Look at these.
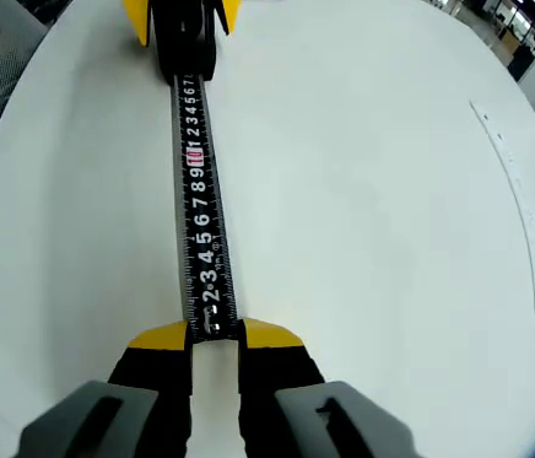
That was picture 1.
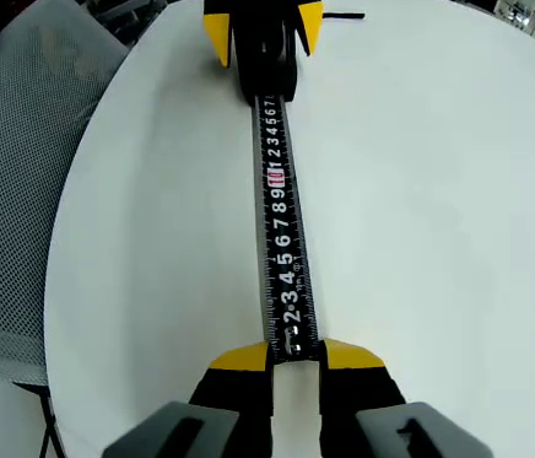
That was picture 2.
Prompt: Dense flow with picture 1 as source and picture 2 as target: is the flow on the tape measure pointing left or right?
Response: Right

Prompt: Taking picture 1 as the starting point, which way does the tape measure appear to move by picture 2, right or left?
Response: Right

